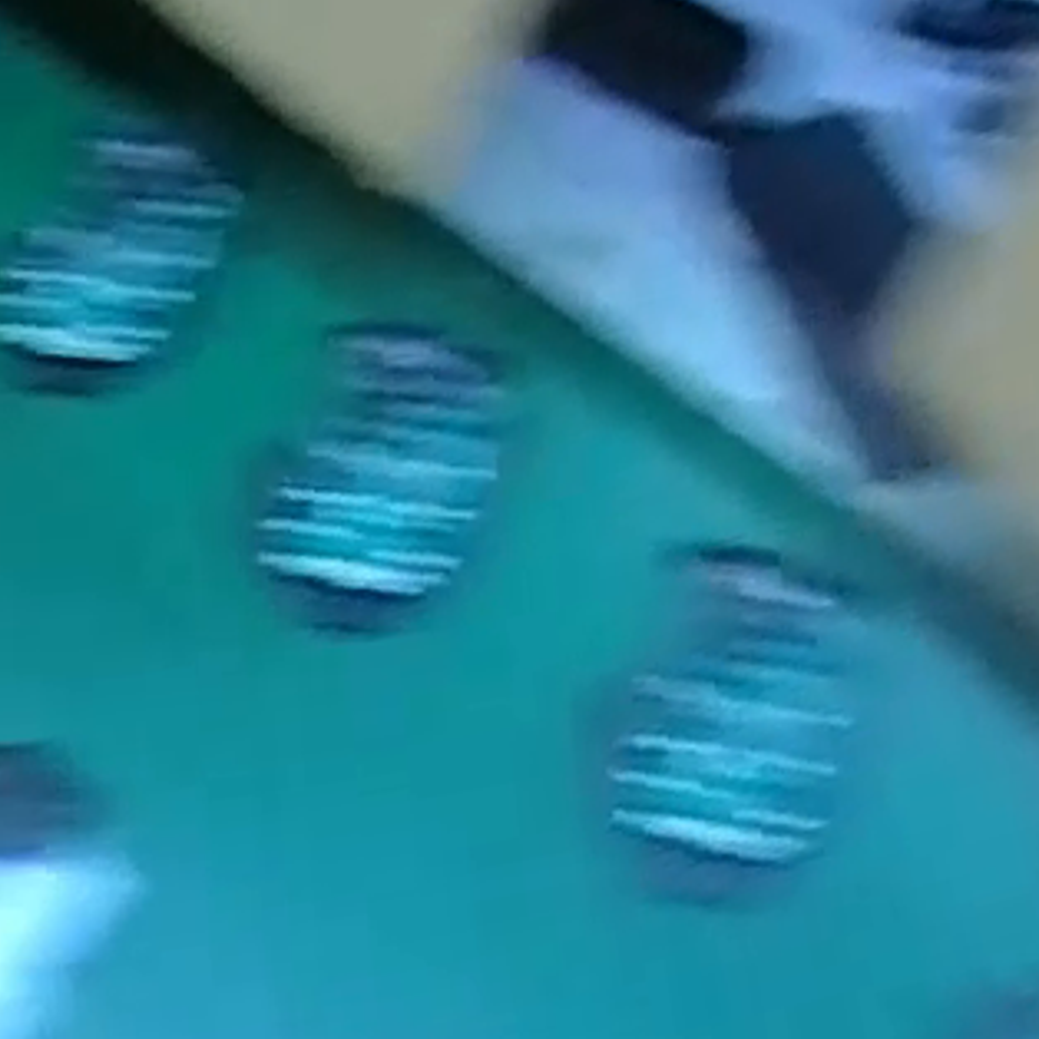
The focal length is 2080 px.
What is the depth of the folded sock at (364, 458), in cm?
68.3
